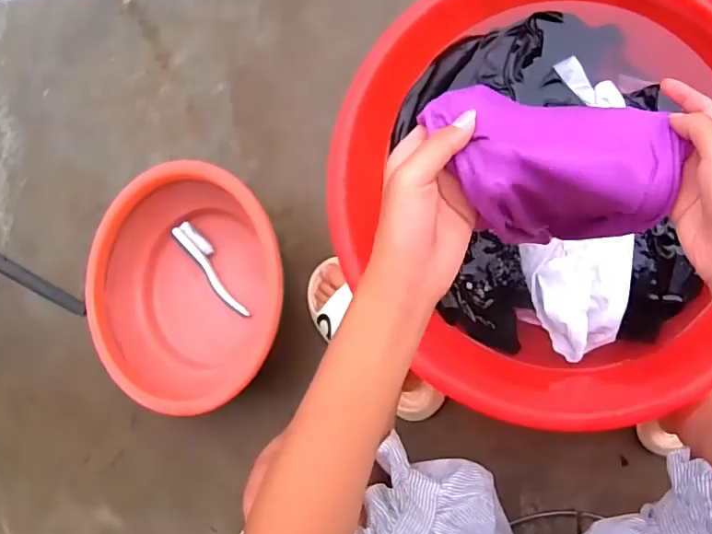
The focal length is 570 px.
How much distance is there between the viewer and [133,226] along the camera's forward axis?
885 millimetres

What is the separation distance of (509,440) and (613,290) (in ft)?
0.92

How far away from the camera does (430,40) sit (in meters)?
0.69

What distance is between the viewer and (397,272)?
1.025 feet

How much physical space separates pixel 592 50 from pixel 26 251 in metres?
1.24

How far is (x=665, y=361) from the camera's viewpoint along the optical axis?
627 mm

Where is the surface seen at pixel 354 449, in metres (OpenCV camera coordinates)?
(-0.003, 0.107, 0.322)

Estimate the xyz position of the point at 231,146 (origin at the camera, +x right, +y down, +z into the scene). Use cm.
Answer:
(-22.2, -20.7, 95.6)

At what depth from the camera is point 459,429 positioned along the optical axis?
0.81 meters

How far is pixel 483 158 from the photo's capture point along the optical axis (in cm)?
31.3

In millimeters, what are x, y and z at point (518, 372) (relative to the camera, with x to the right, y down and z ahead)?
(215, 140, 724)

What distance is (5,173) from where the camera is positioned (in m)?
1.22

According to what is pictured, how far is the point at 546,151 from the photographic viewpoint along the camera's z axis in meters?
0.29

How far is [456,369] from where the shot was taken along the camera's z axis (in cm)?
74.1

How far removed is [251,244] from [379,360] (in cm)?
62.4
